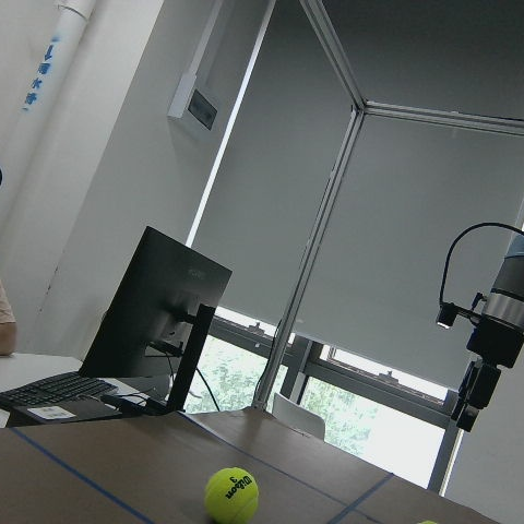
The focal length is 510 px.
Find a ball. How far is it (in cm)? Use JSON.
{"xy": [230, 488], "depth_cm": 62.7}
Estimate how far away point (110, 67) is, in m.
2.30
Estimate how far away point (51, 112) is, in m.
2.36
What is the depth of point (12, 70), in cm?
225.8
